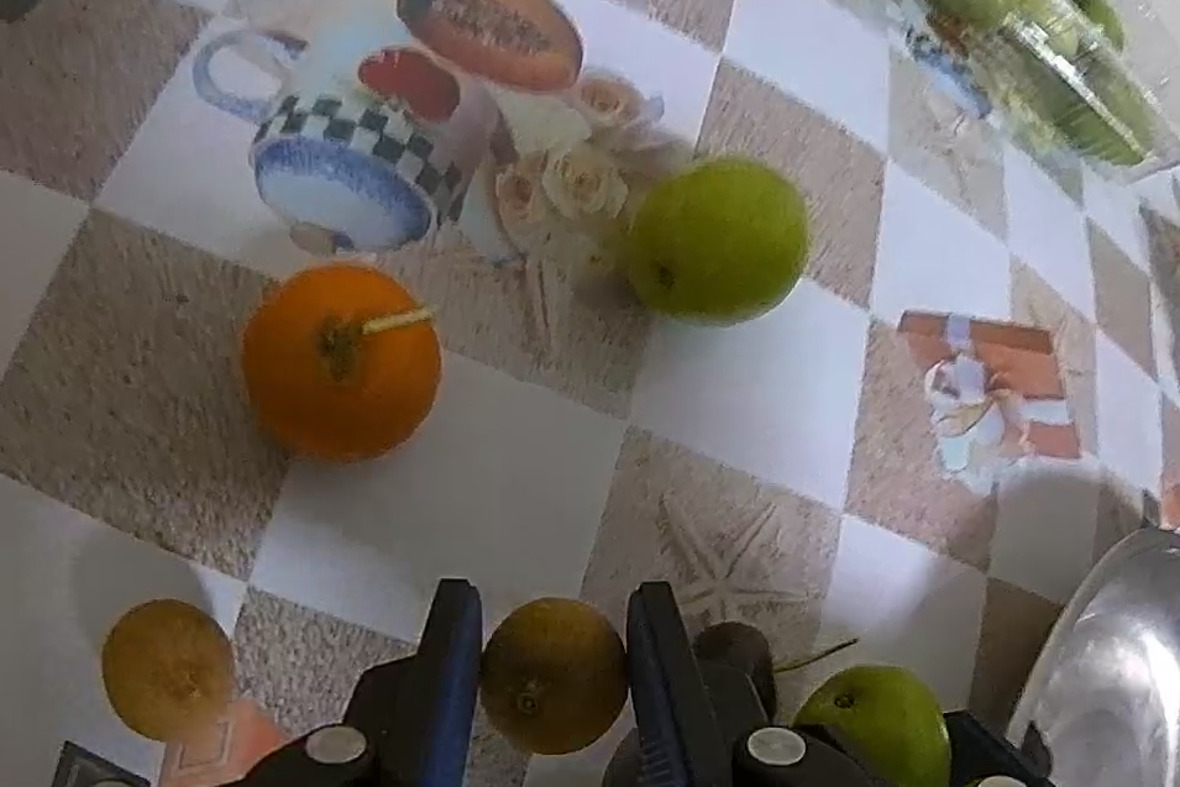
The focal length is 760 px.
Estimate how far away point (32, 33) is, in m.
0.145
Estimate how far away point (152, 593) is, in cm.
13.1
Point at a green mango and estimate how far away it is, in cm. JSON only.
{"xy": [718, 240], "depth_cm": 15.8}
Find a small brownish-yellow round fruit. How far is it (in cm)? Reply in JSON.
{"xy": [554, 694], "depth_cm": 11.2}
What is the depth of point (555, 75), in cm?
19.2
